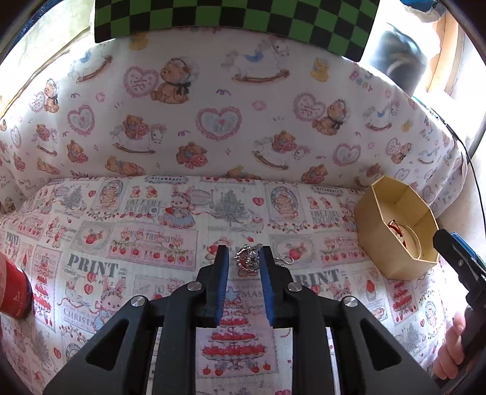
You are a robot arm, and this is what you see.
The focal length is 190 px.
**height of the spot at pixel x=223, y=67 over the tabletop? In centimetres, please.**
10.7cm

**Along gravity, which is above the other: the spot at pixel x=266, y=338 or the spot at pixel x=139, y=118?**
the spot at pixel x=139, y=118

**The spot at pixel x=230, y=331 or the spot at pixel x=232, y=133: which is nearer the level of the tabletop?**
the spot at pixel x=230, y=331

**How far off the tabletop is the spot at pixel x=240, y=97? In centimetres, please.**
8.4cm

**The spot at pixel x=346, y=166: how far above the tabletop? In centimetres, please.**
3.3cm

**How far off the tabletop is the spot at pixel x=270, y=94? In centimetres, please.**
9.1cm

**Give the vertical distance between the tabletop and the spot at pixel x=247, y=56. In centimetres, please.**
11.8cm

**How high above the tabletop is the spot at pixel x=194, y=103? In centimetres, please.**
7.6cm

